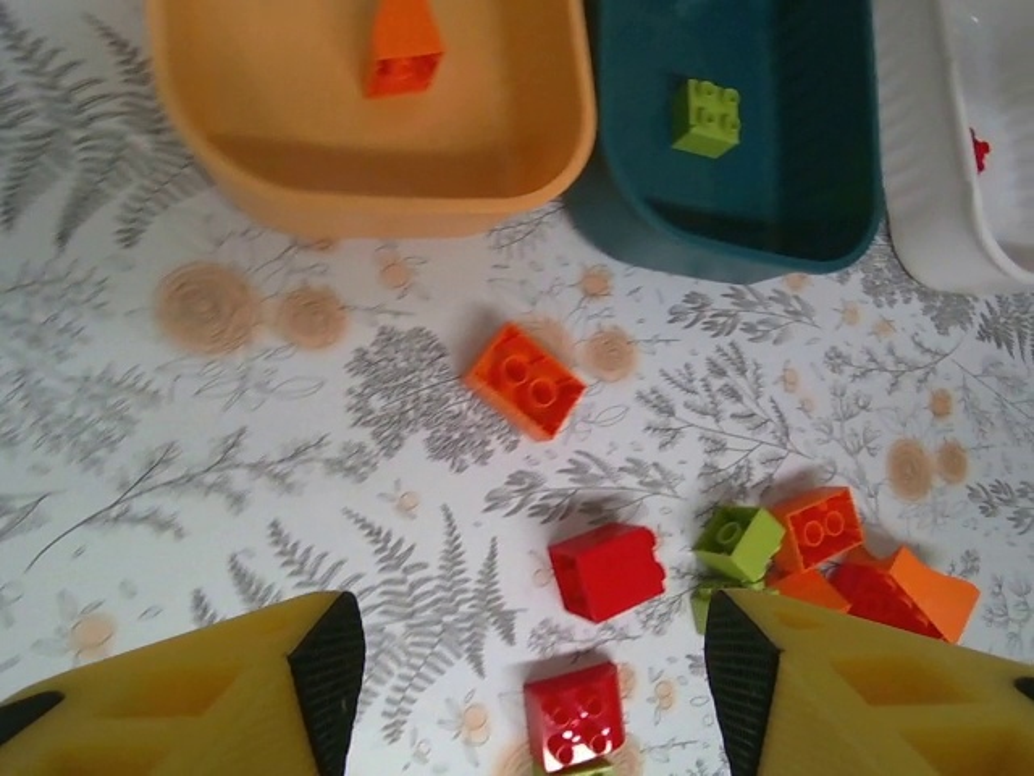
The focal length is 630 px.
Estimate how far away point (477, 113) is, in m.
0.309
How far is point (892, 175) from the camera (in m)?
0.405
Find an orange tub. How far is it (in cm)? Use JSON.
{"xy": [256, 76], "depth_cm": 27.5}
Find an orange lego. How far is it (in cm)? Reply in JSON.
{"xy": [514, 375], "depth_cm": 28.5}
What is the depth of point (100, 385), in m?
0.241
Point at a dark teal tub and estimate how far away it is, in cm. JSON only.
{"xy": [792, 202], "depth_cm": 36.3}
